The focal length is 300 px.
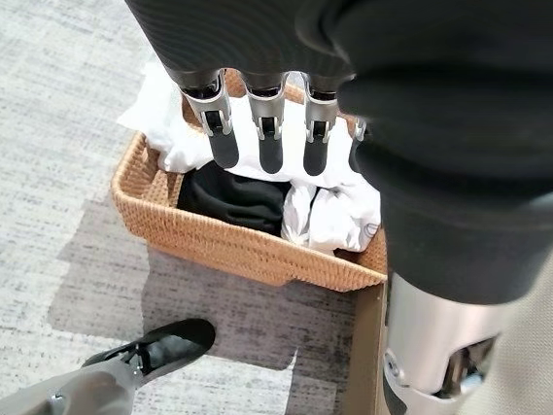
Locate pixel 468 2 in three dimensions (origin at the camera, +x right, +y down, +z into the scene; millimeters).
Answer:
(28, -29, 45)

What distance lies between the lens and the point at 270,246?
0.376 metres

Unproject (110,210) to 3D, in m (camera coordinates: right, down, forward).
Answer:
(-0.296, 0.007, 0.548)

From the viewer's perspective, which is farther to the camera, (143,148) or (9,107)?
(9,107)

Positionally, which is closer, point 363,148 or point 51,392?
point 363,148

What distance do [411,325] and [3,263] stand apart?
23.83 inches

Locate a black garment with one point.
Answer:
(232, 198)

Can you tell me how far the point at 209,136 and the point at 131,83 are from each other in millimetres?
624

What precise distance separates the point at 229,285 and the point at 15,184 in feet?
1.303

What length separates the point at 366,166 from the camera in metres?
0.069

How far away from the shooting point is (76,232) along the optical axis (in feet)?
1.694

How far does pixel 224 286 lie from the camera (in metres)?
0.544

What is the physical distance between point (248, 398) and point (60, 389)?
0.322m

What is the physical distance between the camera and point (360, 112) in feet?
0.209

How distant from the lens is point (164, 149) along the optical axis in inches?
16.76

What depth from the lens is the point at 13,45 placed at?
0.636 meters

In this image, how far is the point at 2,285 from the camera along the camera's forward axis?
45.5 centimetres

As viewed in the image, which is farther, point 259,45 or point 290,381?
point 290,381
